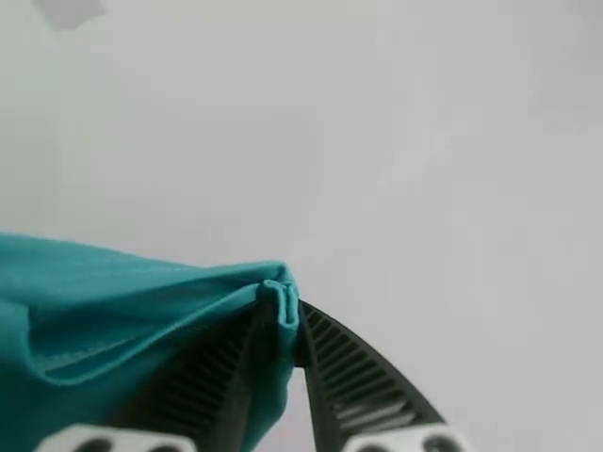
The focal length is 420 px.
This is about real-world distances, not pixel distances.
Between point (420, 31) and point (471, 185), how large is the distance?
18.0 cm

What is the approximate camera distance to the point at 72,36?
0.47 meters

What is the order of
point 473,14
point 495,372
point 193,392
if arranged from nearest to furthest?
point 193,392
point 495,372
point 473,14

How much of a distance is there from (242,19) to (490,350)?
0.44 metres

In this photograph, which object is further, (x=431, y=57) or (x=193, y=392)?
(x=431, y=57)

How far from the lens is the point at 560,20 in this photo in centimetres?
48.2

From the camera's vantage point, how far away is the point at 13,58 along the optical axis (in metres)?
0.46

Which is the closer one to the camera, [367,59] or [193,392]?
[193,392]

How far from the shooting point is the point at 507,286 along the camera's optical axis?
0.43 m

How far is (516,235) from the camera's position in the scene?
0.44 m

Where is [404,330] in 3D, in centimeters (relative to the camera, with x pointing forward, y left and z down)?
(42.6, -9.4, 10.4)

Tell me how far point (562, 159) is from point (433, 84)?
0.16 m

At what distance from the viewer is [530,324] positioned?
431 mm

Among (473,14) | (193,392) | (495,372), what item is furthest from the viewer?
(473,14)

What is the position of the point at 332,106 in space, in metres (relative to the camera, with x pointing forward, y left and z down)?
(0.458, -0.023, -0.129)

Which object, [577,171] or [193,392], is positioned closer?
[193,392]

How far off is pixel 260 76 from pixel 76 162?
215mm

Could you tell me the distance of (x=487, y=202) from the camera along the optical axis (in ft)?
1.47

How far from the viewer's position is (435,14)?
1.566 ft

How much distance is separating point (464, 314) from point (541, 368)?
0.09 meters

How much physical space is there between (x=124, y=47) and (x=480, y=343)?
1.601ft

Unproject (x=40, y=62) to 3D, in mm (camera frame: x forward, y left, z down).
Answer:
(465, 295, -180)

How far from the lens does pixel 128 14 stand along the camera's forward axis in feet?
1.55
